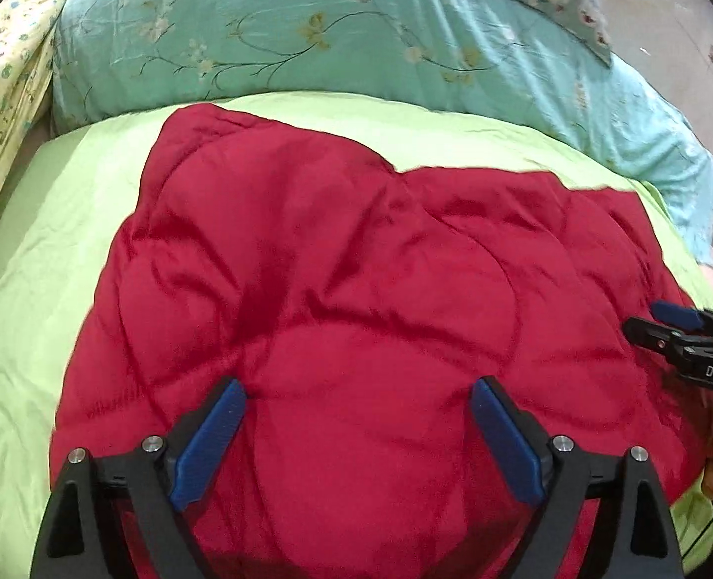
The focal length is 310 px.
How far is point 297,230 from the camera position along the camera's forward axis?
12.8 cm

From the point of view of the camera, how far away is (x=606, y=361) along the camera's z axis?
114 millimetres

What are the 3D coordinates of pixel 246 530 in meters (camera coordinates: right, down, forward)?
(-0.038, 0.082, 0.076)

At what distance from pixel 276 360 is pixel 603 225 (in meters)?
0.242

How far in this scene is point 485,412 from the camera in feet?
0.306

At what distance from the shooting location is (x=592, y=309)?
12.9 cm

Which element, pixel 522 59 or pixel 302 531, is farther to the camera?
pixel 522 59

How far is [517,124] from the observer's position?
0.487 metres

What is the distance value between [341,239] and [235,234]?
4.5cm

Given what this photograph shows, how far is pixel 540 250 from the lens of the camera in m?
0.151

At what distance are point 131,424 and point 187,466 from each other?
0.154 ft

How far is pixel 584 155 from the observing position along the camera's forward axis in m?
0.521

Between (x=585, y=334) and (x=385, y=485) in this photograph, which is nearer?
(x=385, y=485)

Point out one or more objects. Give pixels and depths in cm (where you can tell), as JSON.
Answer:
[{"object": "yellow patterned cloth", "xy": [3, 99]}, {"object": "light green sheet", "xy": [29, 278]}, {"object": "teal floral duvet", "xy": [322, 39], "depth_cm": 35.1}, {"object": "red quilted padded garment", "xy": [352, 287], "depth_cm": 12.7}]

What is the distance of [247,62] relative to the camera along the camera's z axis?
36.1 centimetres

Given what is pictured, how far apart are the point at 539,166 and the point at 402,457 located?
0.523 meters

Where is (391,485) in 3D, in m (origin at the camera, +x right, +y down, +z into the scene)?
(0.012, 0.067, 0.089)

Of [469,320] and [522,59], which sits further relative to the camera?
[522,59]
